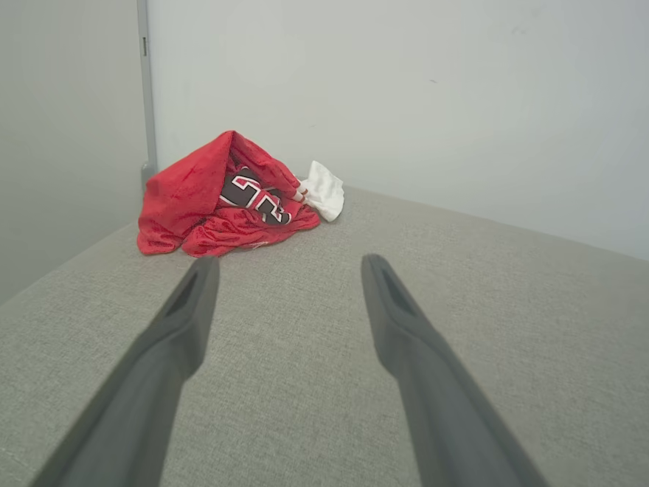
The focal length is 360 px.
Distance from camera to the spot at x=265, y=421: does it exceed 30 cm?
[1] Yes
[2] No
2

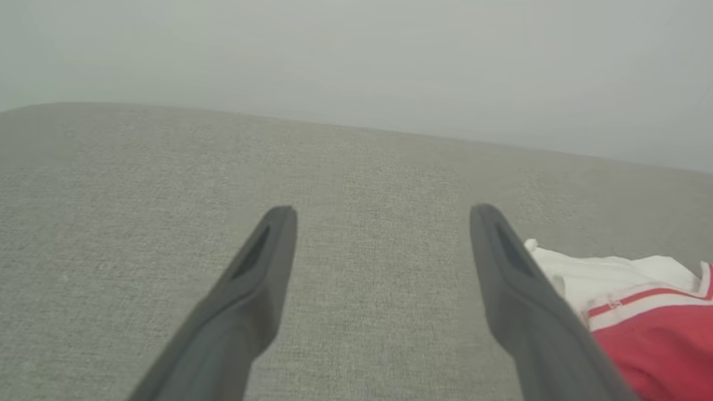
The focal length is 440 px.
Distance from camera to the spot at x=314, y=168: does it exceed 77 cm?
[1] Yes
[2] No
2

